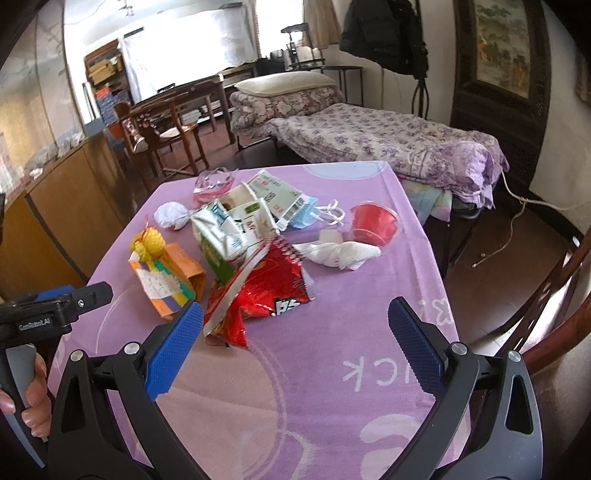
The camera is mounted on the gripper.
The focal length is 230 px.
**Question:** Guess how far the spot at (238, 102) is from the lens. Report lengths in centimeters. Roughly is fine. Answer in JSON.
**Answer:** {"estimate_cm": 138}

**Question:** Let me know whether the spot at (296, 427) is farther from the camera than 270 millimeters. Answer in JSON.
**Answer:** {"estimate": false}

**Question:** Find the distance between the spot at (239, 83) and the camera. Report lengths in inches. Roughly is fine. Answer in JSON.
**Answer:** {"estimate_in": 54}

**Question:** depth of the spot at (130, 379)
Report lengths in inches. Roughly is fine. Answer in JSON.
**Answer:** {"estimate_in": 2}

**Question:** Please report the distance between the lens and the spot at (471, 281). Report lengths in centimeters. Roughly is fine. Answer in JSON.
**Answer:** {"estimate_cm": 68}

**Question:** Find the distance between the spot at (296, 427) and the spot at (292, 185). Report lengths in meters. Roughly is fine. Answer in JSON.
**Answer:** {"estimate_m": 0.31}

